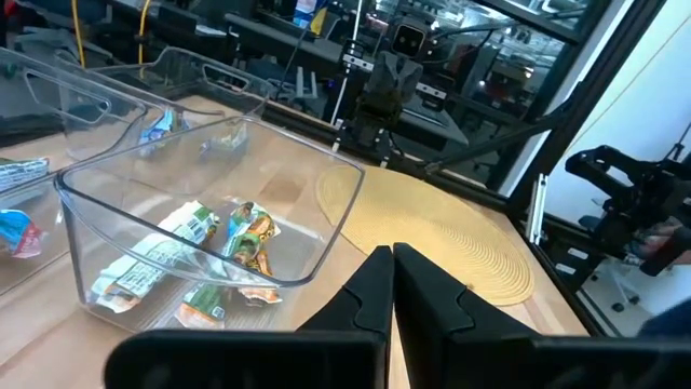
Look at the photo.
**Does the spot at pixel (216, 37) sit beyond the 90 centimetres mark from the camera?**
Yes

